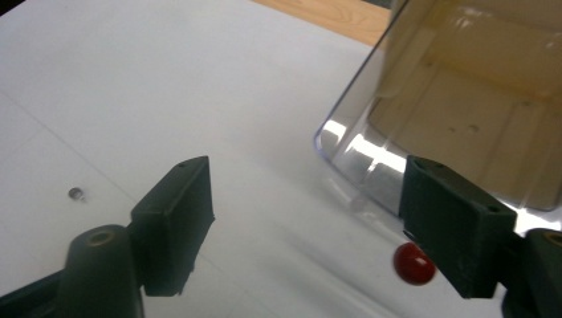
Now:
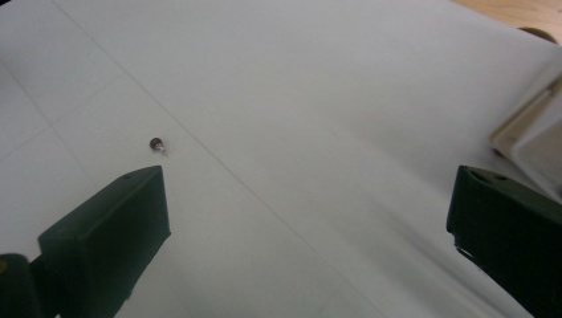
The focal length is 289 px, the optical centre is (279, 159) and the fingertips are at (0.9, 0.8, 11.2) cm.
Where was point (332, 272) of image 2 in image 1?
[234, 286]
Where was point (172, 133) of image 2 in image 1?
[91, 180]
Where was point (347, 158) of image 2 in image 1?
[246, 183]
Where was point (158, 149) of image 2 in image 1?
[77, 197]
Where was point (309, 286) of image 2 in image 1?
[215, 302]
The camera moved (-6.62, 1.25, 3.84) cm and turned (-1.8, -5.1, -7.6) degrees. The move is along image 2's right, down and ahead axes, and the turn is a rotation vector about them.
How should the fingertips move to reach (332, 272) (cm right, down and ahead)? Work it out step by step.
In image 1: (234, 286)
Lens distortion: small
Without the rotation = (234, 286) rotated by (1.8, 5.1, 7.6) degrees = (245, 269)
Parallax in x = 245 - 332 = -87 px
Pixels from centre = 245 - 279 = -34 px
Depth = (focal length × move right - pixels from centre × move ahead) / parallax = (289 × (-6.62) - (-34) × 3.84) / (-87) = (-1913.18 - (-130.56)) / (-87) = -1782.62 / (-87) = 20.5 cm
Right of the camera = (x - centre x) × depth / focal length = (332 - 279) × 20.5 / 289 = 3.8 cm
Down from the camera = (y - centre y) × depth / focal length = (272 - 159) × 20.5 / 289 = 8.0 cm
Offset = (right, down, depth) - fingertips = (3.8, 8.0, 20.5) - (0.9, 0.8, 11.2) = (2.9, 7.2, 9.3) cm
Between the fingers? no
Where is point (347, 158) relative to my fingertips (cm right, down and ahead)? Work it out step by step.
In image 1: (246, 183)
Lens distortion: small
Without the rotation = (246, 183) rotated by (1.8, 5.1, 7.6) degrees = (270, 171)
Parallax in x = 270 - 347 = -77 px
Pixels from centre = 270 - 279 = -9 px
Depth = (focal length × move right - pixels from centre × move ahead) / parallax = (289 × (-6.62) - (-9) × 3.84) / (-77) = (-1913.18 - (-34.56)) / (-77) = -1878.62 / (-77) = 24.4 cm
Right of the camera = (x - centre x) × depth / focal length = (347 - 279) × 24.4 / 289 = 5.7 cm
Down from the camera = (y - centre y) × depth / focal length = (158 - 159) × 24.4 / 289 = -0.1 cm
Offset = (right, down, depth) - fingertips = (5.7, -0.1, 24.4) - (0.9, 0.8, 11.2) = (4.8, -0.9, 13.2) cm
Between the fingers? no
